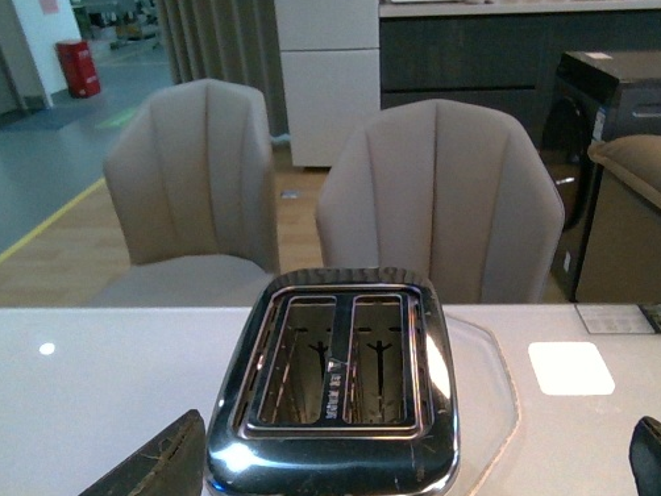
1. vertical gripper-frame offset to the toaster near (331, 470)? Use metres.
down 0.142
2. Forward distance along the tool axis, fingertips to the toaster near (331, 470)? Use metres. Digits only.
0.125
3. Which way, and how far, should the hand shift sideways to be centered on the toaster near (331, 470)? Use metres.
left 0.031
